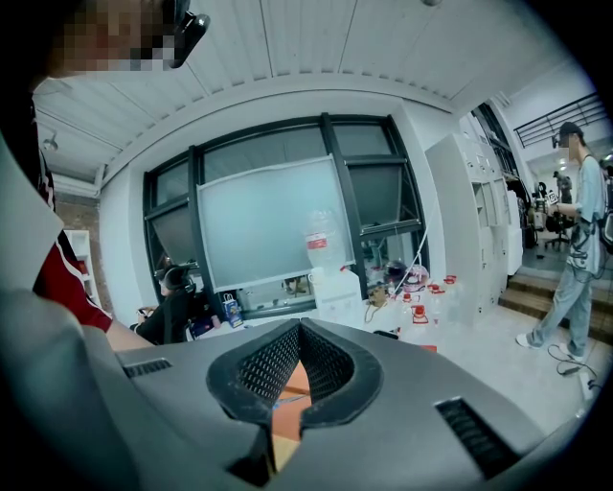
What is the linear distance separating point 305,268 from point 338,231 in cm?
69.3

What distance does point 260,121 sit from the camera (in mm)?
1284

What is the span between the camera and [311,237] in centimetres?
93.4

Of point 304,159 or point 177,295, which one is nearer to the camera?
point 177,295

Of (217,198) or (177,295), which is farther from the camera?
(217,198)

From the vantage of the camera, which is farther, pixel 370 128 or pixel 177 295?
pixel 370 128

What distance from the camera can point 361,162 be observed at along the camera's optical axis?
134.7cm

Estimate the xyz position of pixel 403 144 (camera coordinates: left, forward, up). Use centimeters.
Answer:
(-120.6, 133.5, 124.8)

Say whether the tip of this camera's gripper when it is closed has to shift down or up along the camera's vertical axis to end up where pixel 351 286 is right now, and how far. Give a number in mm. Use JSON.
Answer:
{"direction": "down", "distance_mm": 199}

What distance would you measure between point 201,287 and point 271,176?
1465 millimetres

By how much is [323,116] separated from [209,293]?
237.3 cm

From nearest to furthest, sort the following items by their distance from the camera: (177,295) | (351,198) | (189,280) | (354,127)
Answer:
(177,295) → (189,280) → (351,198) → (354,127)

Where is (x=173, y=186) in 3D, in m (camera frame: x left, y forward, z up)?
(1.750, 1.469, 0.814)

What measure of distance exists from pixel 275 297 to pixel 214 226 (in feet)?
3.532

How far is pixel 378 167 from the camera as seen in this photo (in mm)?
1448

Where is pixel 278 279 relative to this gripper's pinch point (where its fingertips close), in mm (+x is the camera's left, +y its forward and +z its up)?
(268, 1390, -290)

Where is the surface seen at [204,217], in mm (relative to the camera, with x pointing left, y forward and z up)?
(1119, 1423, 336)

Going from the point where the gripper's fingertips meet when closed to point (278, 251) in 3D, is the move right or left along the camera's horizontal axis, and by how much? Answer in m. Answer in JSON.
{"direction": "left", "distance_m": 0.263}

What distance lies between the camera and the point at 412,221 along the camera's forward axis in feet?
4.628

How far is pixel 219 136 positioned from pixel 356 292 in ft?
6.966

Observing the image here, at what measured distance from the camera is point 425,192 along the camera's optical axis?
126.2 cm

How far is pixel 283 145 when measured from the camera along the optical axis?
4.863ft

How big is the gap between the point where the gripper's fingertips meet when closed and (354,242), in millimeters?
1399

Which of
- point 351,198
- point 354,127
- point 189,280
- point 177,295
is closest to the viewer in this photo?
point 177,295

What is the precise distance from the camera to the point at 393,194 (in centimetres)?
155.0

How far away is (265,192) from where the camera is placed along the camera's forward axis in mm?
1435

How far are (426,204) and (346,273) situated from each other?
130.3 cm
